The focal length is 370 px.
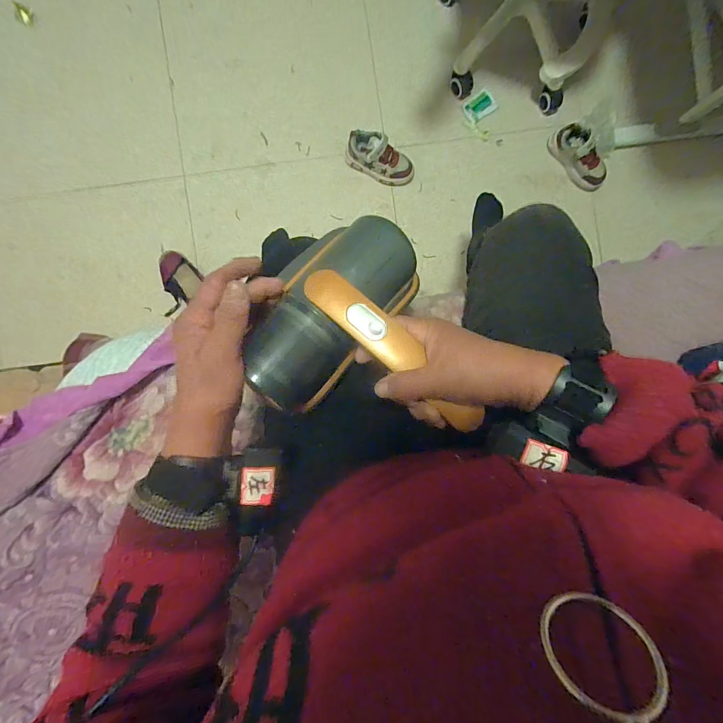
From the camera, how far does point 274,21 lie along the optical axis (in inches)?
43.83

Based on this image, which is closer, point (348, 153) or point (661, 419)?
point (661, 419)

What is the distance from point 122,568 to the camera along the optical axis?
0.238m

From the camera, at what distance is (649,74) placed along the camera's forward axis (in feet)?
3.681

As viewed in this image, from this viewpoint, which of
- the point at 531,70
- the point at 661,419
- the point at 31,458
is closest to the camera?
the point at 661,419

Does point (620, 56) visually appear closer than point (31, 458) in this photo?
No

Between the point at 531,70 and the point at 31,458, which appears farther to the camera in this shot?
the point at 531,70

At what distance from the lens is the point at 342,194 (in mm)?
1089

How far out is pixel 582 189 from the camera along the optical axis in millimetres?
1154

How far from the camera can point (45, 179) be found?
1.070 m

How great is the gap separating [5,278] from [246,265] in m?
1.229

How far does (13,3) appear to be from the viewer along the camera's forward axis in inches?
41.67

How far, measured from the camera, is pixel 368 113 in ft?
3.602

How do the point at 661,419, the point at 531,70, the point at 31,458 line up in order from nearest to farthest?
1. the point at 661,419
2. the point at 31,458
3. the point at 531,70

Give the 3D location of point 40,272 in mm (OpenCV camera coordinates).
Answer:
(-921, -254, 1049)

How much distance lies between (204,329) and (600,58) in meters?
1.508

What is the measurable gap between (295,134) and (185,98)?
334 mm

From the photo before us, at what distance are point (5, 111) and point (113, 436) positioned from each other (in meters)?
1.266

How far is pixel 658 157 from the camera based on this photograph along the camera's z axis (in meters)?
1.120

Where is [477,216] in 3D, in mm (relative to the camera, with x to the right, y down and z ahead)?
(266, -334, 840)

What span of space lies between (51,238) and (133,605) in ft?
4.006

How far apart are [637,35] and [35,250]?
6.164 feet

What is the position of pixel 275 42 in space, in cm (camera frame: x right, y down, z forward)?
(-26.3, -97.2, 111.3)
